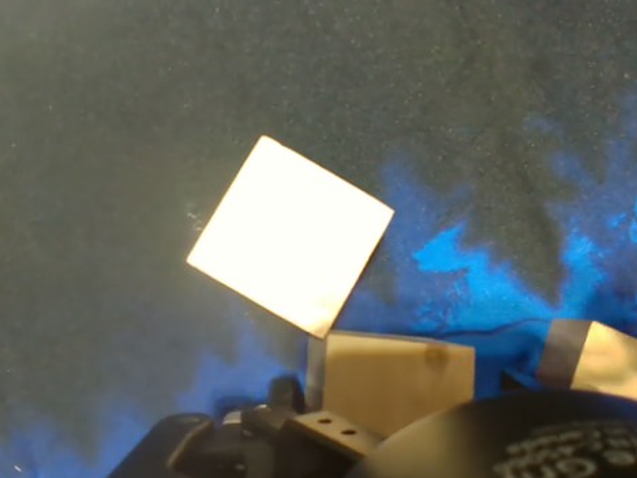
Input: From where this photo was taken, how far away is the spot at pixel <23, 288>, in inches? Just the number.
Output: 9.2
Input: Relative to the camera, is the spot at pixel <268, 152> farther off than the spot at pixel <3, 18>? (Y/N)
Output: N
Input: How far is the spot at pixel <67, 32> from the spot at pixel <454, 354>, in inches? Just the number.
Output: 7.6
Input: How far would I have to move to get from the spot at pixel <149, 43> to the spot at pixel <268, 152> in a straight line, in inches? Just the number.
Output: 3.5
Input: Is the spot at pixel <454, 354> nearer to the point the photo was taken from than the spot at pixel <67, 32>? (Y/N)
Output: Y
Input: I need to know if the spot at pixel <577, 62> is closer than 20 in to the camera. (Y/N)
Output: Y
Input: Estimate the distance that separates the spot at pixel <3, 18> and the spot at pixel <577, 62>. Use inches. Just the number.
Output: 9.3
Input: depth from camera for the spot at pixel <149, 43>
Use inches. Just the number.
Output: 9.7
